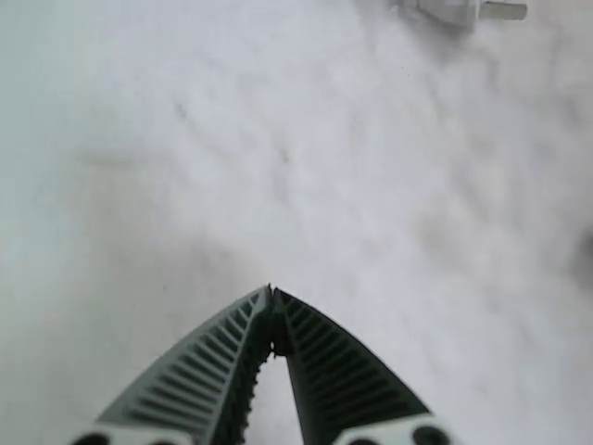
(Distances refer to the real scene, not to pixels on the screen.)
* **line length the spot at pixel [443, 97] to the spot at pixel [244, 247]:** 9.1 centimeters
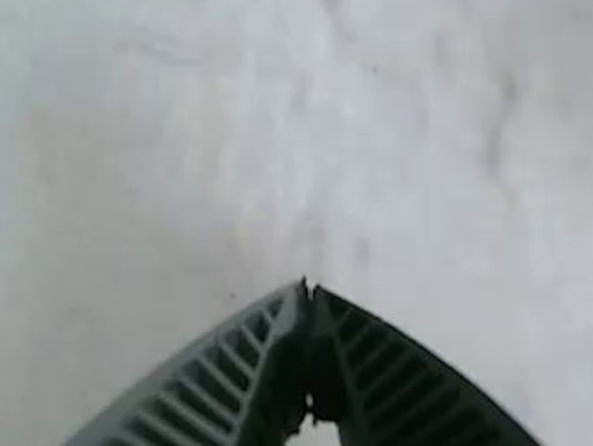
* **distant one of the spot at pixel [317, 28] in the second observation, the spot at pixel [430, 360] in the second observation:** The spot at pixel [317, 28] in the second observation
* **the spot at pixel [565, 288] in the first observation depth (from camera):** 14.0 centimeters
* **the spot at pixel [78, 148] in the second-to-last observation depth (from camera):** 17.8 centimeters
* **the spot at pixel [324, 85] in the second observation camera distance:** 17.5 centimeters
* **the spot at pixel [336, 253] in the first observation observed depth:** 15.5 centimeters
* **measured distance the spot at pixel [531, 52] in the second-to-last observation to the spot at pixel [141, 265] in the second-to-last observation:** 16.4 centimeters
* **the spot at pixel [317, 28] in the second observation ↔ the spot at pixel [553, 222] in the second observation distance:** 6.4 centimeters
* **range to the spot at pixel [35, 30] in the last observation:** 19.9 centimeters
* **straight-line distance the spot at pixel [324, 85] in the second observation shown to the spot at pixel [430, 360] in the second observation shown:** 8.0 centimeters
